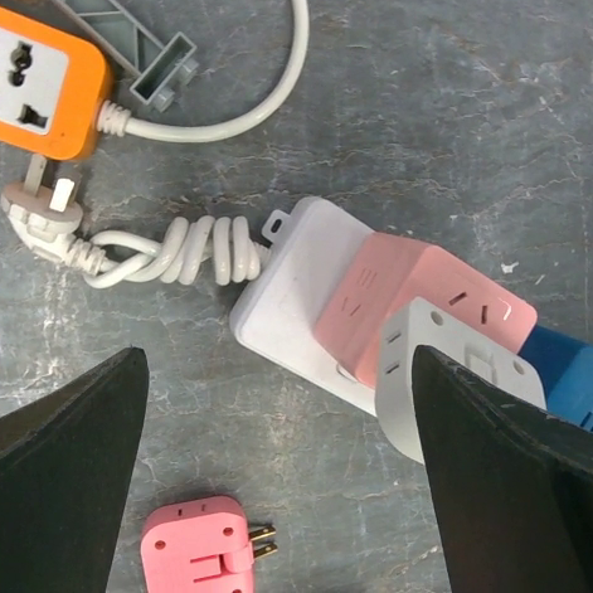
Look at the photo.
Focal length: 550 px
<question>Counting pixel rows from the top of the image, which of the white plug at (43, 218) or the blue block adapter at (591, 385) has the higher row index?</question>
<answer>the blue block adapter</answer>
<question>If this photo is mirrored horizontally, which side of the pink block adapter at (421, 291) will the white plug at (43, 218) be on, left or right?</question>
<answer>right</answer>
<question>If an outpainting tool extended the scene outward past the white plug at (43, 218), away from the blue block adapter at (591, 385), which border would grow, right or left?</question>
<answer>left</answer>
<question>Once the picture is rotated 180 degrees, which would have the larger top-origin y pixel value, the blue block adapter at (591, 385) or the pink block adapter at (421, 291)?</question>
<answer>the pink block adapter</answer>
